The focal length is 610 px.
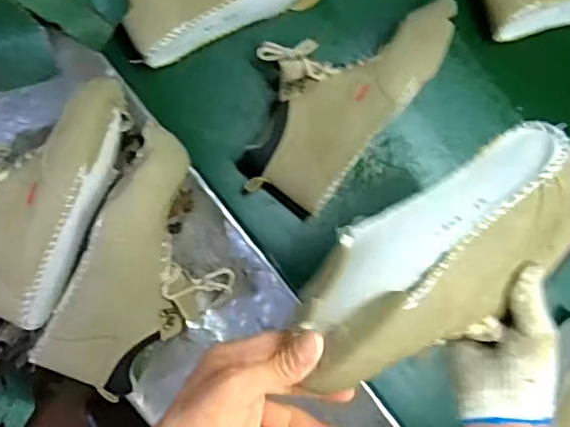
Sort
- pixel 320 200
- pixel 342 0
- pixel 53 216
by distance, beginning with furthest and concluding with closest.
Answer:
pixel 342 0 → pixel 320 200 → pixel 53 216

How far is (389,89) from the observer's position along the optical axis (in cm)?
67.4

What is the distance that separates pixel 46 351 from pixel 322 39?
485 mm

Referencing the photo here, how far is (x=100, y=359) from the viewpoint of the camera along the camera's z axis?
646mm

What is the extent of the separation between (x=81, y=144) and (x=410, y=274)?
1.199ft

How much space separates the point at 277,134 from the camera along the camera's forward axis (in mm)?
689

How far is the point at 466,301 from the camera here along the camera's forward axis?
0.43m

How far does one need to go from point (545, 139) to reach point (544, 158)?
0.02m

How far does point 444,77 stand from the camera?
2.520ft

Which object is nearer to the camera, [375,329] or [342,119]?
[375,329]

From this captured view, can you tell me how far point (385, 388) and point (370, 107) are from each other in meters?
0.37

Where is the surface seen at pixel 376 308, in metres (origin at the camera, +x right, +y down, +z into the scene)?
(0.064, 0.067, 0.421)

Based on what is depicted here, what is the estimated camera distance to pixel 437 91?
0.77 m

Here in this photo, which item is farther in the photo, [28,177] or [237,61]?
[237,61]

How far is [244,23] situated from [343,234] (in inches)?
14.20

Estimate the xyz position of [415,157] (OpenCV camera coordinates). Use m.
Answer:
(0.168, -0.072, 0.768)

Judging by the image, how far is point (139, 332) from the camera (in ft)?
2.12

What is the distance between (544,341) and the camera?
457 mm

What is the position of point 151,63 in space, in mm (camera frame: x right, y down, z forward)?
(-153, -173, 710)

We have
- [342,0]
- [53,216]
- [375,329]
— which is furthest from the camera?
[342,0]

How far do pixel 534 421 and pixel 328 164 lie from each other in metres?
0.34

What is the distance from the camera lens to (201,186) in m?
0.70

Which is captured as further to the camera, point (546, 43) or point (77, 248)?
point (546, 43)
